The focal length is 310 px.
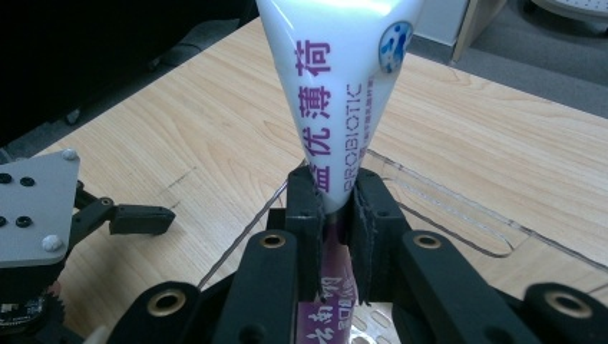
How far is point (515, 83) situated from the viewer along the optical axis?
116.7cm

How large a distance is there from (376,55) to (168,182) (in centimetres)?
25.5

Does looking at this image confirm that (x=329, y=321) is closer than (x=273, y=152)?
Yes

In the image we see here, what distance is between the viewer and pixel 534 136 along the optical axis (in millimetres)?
273

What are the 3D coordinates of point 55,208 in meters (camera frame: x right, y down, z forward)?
(-0.104, 0.015, 0.129)

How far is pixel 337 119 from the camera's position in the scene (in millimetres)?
74

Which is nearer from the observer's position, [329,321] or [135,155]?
[329,321]

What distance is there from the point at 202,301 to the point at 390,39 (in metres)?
0.065

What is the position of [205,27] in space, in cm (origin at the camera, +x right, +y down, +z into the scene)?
(-49.4, -72.8, 157.0)

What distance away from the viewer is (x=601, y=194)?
0.769 feet

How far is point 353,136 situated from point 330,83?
0.015m

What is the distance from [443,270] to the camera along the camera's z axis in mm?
61

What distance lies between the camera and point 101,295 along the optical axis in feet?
0.725

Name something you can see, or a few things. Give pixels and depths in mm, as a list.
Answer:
- white toothpaste tube [337, 108]: 72 mm

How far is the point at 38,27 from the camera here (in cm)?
103.8

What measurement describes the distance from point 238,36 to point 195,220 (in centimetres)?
27.7

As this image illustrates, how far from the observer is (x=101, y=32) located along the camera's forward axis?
119.4cm

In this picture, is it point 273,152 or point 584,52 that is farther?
point 584,52
